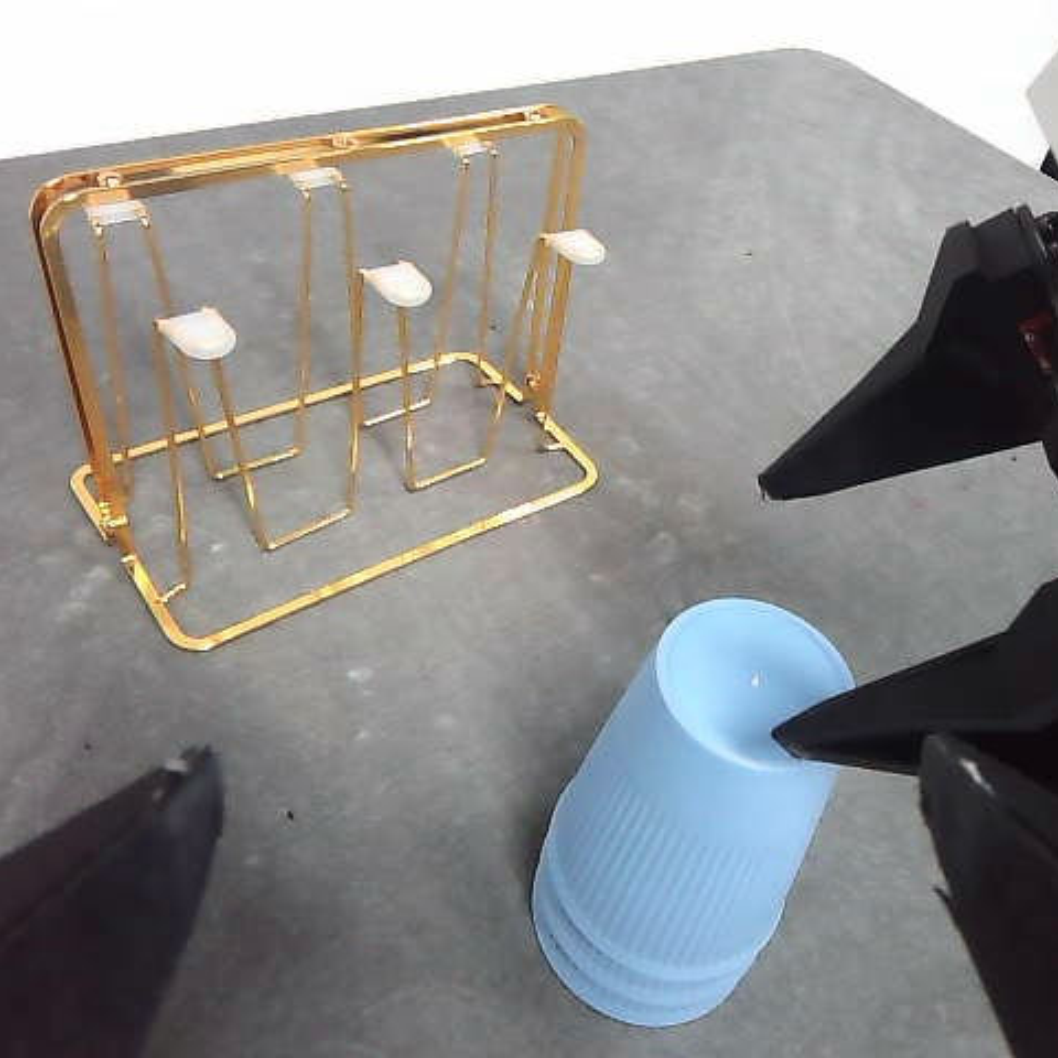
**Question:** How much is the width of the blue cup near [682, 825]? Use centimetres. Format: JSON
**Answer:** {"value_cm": 7.2}

